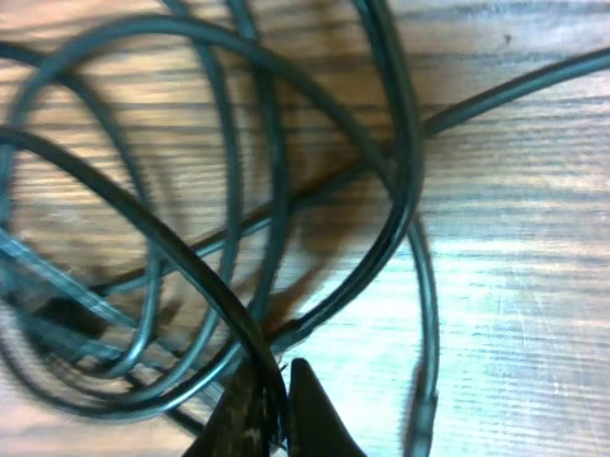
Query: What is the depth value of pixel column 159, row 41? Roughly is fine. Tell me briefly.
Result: Roughly 102 mm from the viewpoint.
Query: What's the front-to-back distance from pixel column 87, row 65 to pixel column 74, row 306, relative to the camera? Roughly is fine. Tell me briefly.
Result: By about 33 mm.
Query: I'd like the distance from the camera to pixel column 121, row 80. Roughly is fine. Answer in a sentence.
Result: It's about 107 mm away.
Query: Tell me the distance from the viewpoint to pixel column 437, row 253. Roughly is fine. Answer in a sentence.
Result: Its depth is about 111 mm.
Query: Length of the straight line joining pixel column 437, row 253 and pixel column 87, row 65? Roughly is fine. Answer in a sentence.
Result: That's roughly 106 mm.
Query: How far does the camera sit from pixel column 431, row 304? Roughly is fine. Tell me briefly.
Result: Estimated at 116 mm.
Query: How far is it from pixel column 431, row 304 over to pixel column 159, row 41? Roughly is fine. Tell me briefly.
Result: Close to 100 mm.
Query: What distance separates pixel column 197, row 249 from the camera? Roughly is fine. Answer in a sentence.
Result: Pixel column 197, row 249 sits about 123 mm away.
